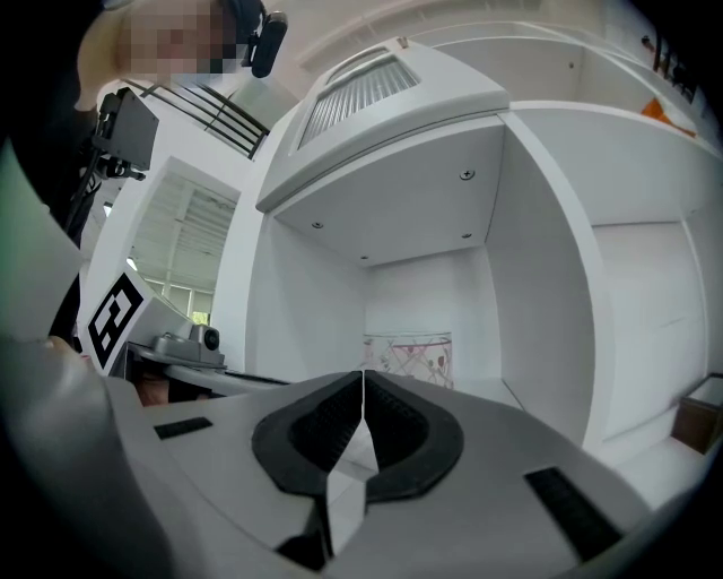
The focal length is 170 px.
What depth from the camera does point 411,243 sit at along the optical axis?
10.92 inches

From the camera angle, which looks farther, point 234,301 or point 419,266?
point 234,301

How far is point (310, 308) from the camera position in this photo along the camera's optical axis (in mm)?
240

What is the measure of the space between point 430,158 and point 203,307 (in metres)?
6.798

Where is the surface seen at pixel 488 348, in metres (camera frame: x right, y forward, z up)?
(0.214, 0.242, -0.104)

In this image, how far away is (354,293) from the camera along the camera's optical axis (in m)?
0.349

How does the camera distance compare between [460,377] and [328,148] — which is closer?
[328,148]

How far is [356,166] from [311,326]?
0.207 metres

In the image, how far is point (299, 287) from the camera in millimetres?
229

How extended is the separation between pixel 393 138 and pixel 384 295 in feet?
0.935

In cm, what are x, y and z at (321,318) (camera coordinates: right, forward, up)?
(-6.4, 25.9, -4.8)

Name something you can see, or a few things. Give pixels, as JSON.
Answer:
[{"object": "cup", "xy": [409, 361]}]

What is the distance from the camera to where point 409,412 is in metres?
0.063

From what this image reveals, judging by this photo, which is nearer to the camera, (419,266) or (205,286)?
(419,266)

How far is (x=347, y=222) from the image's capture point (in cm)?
21.8

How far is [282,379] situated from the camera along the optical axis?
18.1 cm

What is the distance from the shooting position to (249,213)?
1.061m

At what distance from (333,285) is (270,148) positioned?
1.945m
